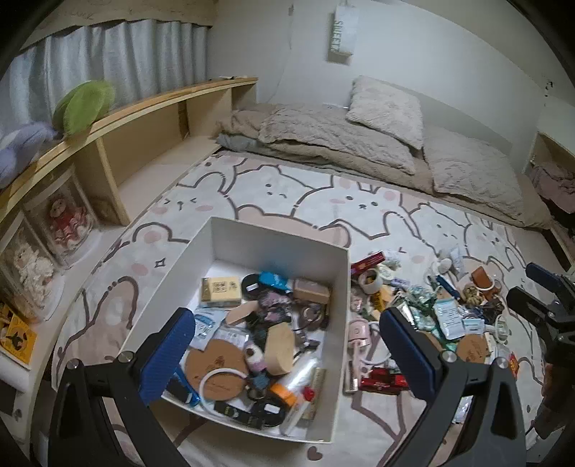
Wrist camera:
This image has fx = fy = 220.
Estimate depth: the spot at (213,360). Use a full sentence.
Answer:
In this image, the depth of the spot at (213,360) is roughly 28.2 centimetres.
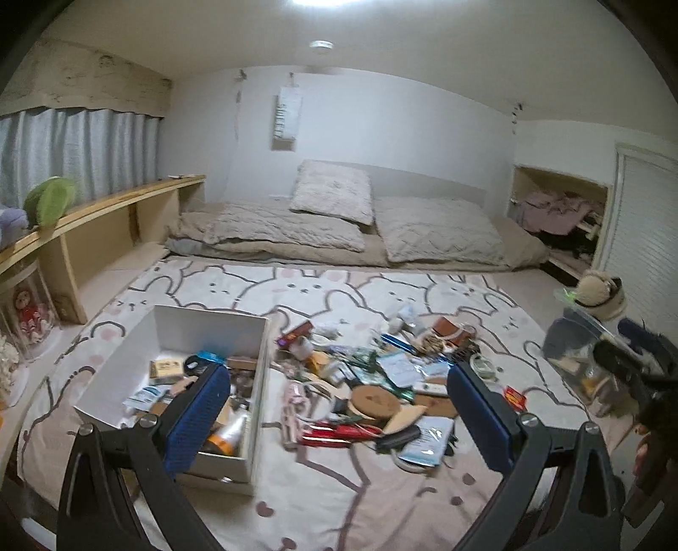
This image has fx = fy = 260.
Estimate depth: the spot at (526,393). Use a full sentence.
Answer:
In this image, the depth of the spot at (526,393) is roughly 46.0 centimetres.
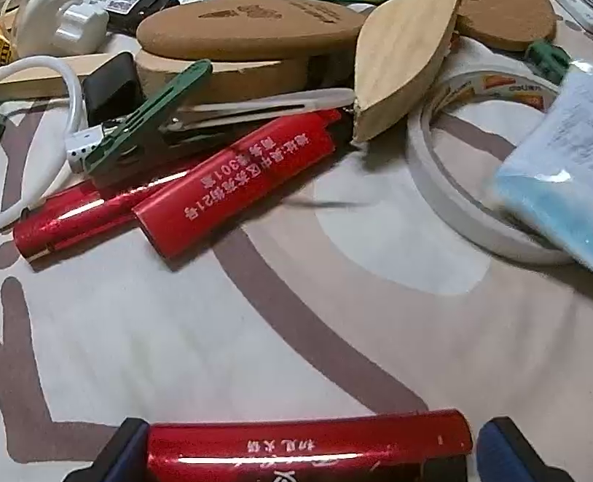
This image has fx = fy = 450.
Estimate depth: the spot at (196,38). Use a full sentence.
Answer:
In this image, the depth of the spot at (196,38) is roughly 14.2 centimetres.
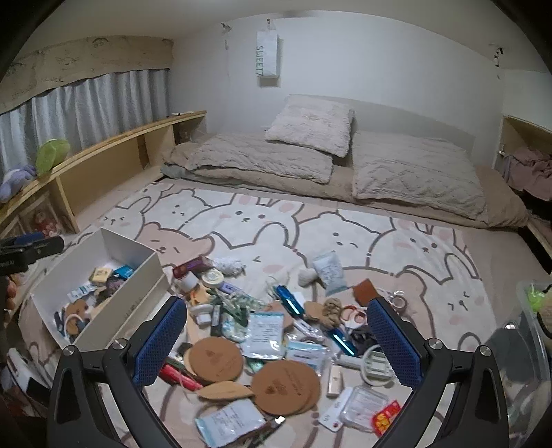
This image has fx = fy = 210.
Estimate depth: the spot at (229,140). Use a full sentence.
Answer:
In this image, the depth of the spot at (229,140) is roughly 92.4 centimetres.
